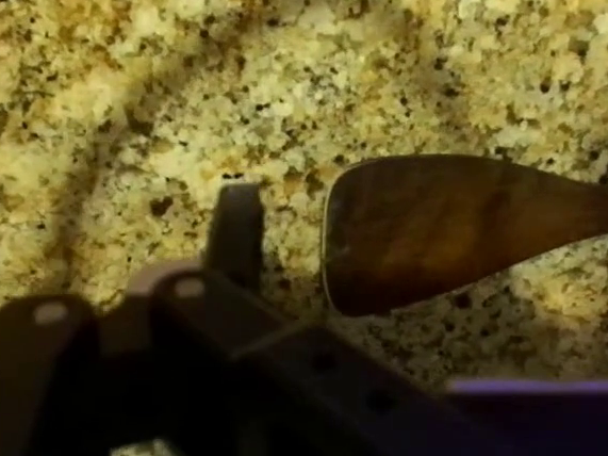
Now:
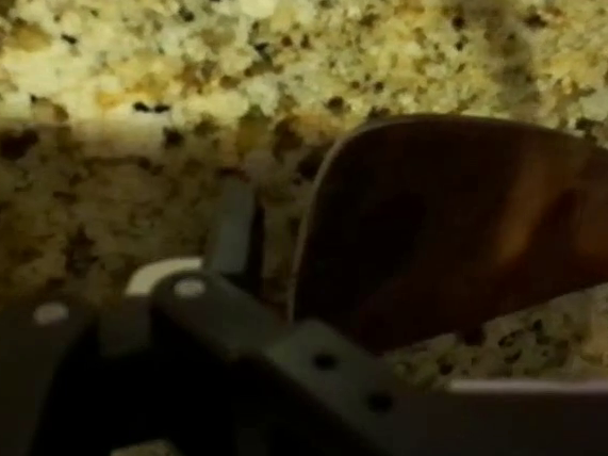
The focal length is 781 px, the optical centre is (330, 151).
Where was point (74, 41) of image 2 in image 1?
[185, 144]
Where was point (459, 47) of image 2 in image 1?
[407, 115]
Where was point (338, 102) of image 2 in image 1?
[340, 158]
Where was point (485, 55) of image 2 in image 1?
[424, 117]
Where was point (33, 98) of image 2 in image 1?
[167, 179]
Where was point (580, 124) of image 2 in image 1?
[498, 150]
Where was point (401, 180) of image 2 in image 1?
[381, 198]
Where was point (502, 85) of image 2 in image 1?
[440, 133]
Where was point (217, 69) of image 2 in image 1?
[266, 149]
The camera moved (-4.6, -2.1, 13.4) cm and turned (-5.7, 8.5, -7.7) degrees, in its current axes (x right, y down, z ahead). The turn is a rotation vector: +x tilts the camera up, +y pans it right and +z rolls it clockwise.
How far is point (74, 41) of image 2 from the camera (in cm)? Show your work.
In image 1: (185, 144)
Lens distortion: small
Corrected for the turn = (185, 144) rotated by (5.7, -8.5, 7.7) degrees = (67, 36)
Shift in x = 67 - 74 = -7 px, too small to triangulate
Depth ≈ 18.6 cm
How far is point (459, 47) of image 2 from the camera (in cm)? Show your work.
In image 1: (407, 115)
Lens distortion: small
Corrected for the turn = (407, 115) rotated by (5.7, -8.5, 7.7) degrees = (301, 40)
Shift in x = 301 - 459 = -158 px
Pixels from centre = 301 - 330 = -29 px
Depth = (focal length × move right - pixels from centre × move ahead) / shift = (781 × (-4.6) - (-29) × 13.4) / (-158) = (-3592.6 - (-388.6)) / (-158) = -3204 / (-158) = 20.3 cm
